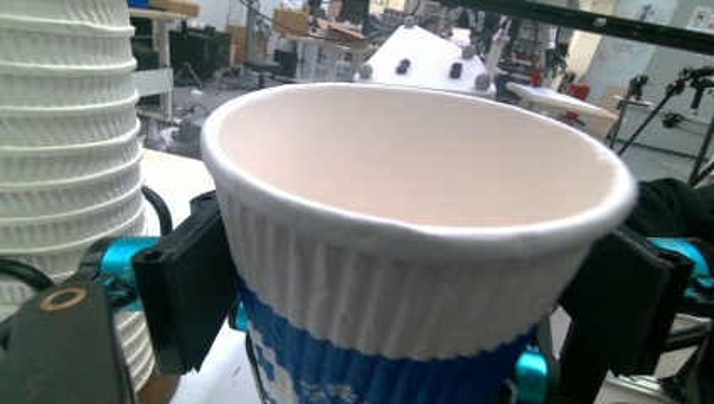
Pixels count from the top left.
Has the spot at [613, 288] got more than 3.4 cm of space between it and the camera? yes
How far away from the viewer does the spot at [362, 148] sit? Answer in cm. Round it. The camera is 10 cm from the spot at [362, 148].
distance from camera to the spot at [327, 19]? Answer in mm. Estimated at 2582 mm.
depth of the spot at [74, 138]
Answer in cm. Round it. That's 14 cm.
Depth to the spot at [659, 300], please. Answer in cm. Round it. I'd say 6 cm.
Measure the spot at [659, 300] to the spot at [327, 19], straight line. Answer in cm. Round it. I get 285 cm.
